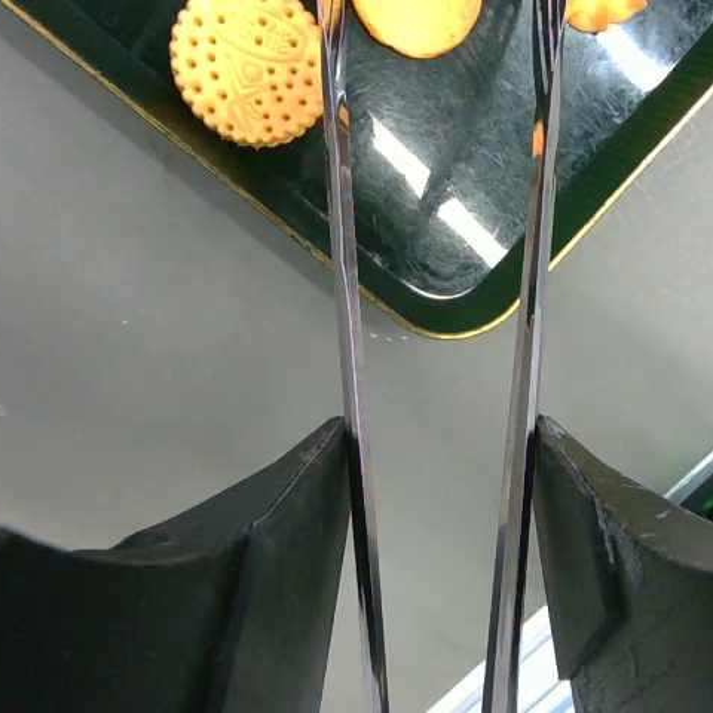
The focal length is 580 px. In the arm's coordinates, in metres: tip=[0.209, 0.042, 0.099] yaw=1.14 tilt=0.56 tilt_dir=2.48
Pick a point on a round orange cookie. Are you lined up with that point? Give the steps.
Round orange cookie: pixel (415, 21)
Where the gripper would land: (411, 334)
Offset right in the picture ≈ 0.002 m
Offset up in the picture ≈ 0.109 m
Picture right, in the arm's axes = (cos(yaw), sin(yaw)) = (cos(1.14), sin(1.14)) = (0.418, 0.909)
Picture up, in the arm's axes = (-sin(yaw), cos(yaw)) = (-0.909, 0.418)
Move = offset right × picture right + offset up × picture up = 0.002 × (0.418, 0.909) + 0.109 × (-0.909, 0.418) = (-0.098, 0.047) m
Goal = tip + move = (0.209, 0.042) + (-0.098, 0.047) = (0.111, 0.089) m
Distance to move = √((-0.098)² + 0.047²) = 0.109 m
Lined up (within 0.02 m)? 0.109 ≥ 0.02, so no
